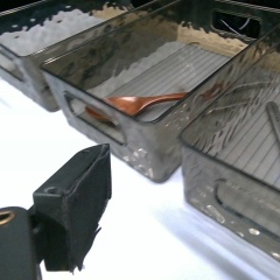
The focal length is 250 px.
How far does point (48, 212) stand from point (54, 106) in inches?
11.29

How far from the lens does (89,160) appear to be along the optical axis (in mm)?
83

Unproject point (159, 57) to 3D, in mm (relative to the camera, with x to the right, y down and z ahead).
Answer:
(30, -124, 382)

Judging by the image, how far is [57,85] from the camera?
0.252m

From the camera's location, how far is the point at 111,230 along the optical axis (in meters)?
0.210

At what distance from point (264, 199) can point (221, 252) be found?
0.064m

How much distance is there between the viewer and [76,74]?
29.6 centimetres

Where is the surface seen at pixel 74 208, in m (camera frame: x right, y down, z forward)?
(-0.017, 0.018, 0.069)

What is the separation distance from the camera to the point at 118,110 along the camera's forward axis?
19.6 centimetres

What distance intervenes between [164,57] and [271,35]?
0.164 m

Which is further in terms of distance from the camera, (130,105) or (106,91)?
(106,91)

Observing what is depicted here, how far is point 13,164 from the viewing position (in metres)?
0.282

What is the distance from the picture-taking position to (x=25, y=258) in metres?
0.051

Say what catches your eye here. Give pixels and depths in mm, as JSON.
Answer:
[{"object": "spoon", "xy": [145, 104], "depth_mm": 298}]

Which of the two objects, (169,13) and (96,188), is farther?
(169,13)

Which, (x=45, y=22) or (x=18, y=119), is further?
(x=45, y=22)

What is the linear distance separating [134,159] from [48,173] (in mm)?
93

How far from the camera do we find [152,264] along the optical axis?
18.5 centimetres
